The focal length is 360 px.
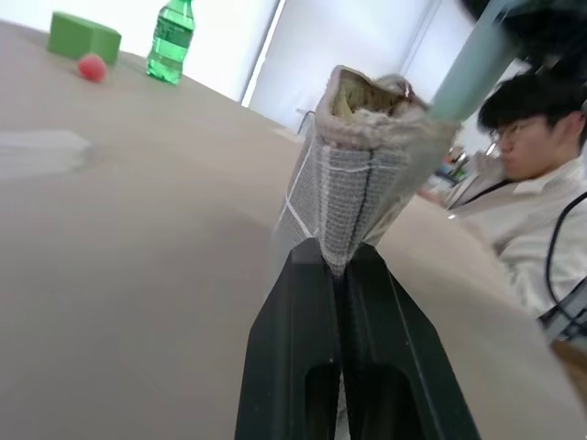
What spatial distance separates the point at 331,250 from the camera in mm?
71

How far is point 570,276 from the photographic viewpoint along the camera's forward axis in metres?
0.745

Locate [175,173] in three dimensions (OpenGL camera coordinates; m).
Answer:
(-0.099, 0.040, -0.303)

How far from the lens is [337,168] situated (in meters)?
0.064

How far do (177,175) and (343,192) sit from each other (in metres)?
0.260

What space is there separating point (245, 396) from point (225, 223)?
208mm

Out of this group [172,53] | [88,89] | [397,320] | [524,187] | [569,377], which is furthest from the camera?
[524,187]

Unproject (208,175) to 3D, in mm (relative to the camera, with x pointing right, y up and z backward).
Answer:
(-78, 42, -329)

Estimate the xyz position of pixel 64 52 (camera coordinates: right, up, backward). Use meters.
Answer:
(-0.334, 0.246, -0.520)

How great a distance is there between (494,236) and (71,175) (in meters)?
0.897

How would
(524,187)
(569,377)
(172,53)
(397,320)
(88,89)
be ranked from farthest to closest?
(524,187)
(172,53)
(88,89)
(569,377)
(397,320)

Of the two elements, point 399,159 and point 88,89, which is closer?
point 399,159

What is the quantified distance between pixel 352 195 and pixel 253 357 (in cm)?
3.3

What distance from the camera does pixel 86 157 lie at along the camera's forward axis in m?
0.264

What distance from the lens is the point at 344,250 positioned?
71 mm

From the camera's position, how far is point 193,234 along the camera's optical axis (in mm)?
229

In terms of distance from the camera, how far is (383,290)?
2.63 inches

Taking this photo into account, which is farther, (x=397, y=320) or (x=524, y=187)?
(x=524, y=187)

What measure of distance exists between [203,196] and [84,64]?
30.6 centimetres

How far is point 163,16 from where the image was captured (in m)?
0.594

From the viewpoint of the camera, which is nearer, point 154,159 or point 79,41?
point 154,159

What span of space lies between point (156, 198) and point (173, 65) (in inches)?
18.95

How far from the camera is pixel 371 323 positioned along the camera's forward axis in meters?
0.062
